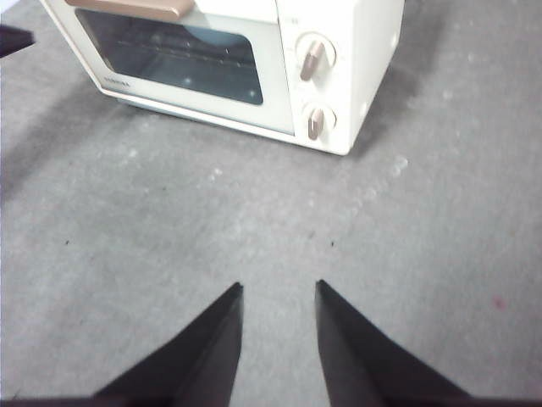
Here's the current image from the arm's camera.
[request] Is it the oven @ (x=254, y=59) or point (x=251, y=199) that's farther from the camera? Use a full sentence.
[reply] Of the pair the oven @ (x=254, y=59) and point (x=251, y=199), the one farther out is point (x=251, y=199).
[request] Depth to point (x=226, y=293), please. Give it in mm. Roughly is fine. Use a full sentence.
[reply] From the lens, point (x=226, y=293) is about 110 mm away.
[request] Quick check: how far is the oven @ (x=254, y=59) from point (x=424, y=118) (mm)? Roughly is fine. Use a full sentence.
[reply] Measured point to point, the oven @ (x=254, y=59) and point (x=424, y=118) are 233 mm apart.
[request] If I'm looking through this camera, how far away is point (x=452, y=342) (mm)? Roughly is fine. Use a full sentence.
[reply] The camera depth at point (x=452, y=342) is 333 mm.
[request] I want to know how far point (x=85, y=108) is from the camera. Give it in mm. Roughly is fine. Use a full sentence.
[reply] From the lens, point (x=85, y=108) is about 564 mm away.
[request] What is the distance between the camera and point (x=33, y=200) (mm)? Roughly is fine. Use a full sentence.
[reply] Seen from the camera, point (x=33, y=200) lies at a depth of 479 mm.
[request] What is the distance between the camera and point (x=424, y=118) (mm)? Roughly is fine. Use a full sentence.
[reply] The estimated depth of point (x=424, y=118) from the camera is 475 mm.
